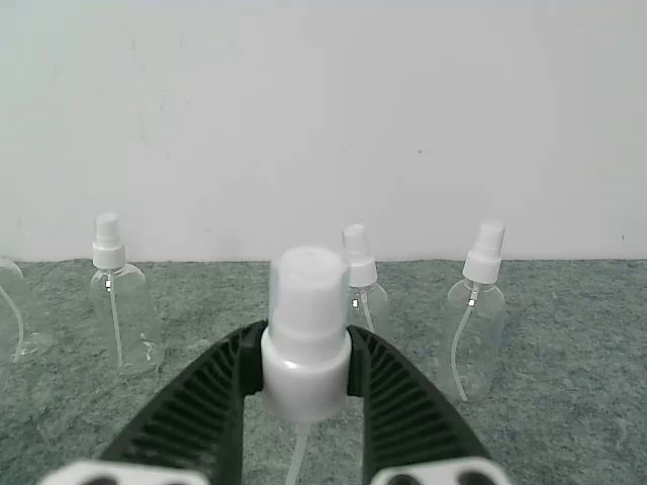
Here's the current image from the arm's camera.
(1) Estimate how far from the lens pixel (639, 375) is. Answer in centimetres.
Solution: It's about 32 centimetres away.
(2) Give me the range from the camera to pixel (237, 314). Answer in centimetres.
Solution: It's roughly 42 centimetres from the lens.
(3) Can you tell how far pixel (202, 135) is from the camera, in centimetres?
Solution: I'd estimate 44 centimetres.
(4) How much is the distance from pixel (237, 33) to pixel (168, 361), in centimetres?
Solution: It comes to 28 centimetres.
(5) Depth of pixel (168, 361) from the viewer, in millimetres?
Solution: I'd say 376 millimetres.
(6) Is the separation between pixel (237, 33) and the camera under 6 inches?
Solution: no
